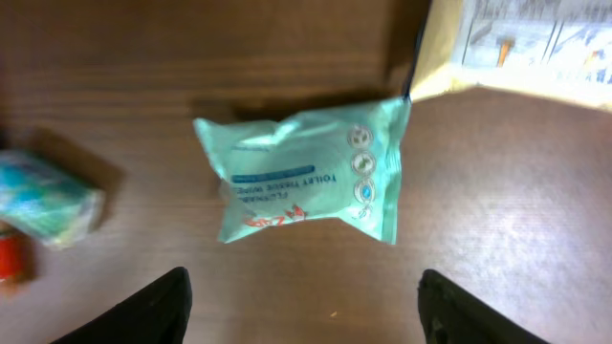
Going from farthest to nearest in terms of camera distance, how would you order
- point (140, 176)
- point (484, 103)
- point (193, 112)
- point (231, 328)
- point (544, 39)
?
point (231, 328) > point (140, 176) > point (193, 112) > point (484, 103) > point (544, 39)

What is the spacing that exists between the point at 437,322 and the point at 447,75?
11.4 cm

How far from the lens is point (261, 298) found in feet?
0.85

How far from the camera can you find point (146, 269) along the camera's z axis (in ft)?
0.88

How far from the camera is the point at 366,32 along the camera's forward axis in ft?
0.59

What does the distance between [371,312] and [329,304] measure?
0.03 metres

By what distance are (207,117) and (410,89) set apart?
0.13 m

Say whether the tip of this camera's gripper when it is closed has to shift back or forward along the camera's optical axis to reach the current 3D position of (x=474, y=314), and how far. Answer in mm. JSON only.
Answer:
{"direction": "back", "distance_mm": 29}

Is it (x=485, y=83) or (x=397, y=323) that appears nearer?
(x=485, y=83)

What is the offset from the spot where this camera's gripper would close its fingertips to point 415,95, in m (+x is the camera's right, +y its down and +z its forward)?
(0.061, -0.076, 0.072)

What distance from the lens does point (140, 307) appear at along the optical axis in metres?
0.07

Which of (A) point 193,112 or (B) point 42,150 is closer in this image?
(A) point 193,112

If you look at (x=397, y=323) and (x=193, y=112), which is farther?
(x=397, y=323)

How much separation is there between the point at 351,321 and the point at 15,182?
0.899ft

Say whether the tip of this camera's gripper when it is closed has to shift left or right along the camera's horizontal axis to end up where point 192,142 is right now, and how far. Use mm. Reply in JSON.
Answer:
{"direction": "left", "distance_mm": 79}

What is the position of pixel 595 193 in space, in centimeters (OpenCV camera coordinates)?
(18.3, 1.4, 19.3)

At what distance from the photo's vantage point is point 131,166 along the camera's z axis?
0.772 ft

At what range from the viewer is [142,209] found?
0.25 meters

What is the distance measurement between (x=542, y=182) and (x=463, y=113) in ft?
0.23

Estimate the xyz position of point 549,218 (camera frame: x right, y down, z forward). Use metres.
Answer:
(0.162, 0.031, 0.202)

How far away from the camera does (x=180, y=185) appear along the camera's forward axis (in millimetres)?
234

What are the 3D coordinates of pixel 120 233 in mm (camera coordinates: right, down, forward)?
(-153, 53, 259)

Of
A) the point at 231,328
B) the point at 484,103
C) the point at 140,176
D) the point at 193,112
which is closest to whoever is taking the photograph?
the point at 484,103

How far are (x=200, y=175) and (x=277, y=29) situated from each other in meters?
0.12

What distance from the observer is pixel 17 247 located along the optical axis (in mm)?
278

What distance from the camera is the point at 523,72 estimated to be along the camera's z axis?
0.13 m

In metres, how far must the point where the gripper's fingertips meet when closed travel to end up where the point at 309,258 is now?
0.15
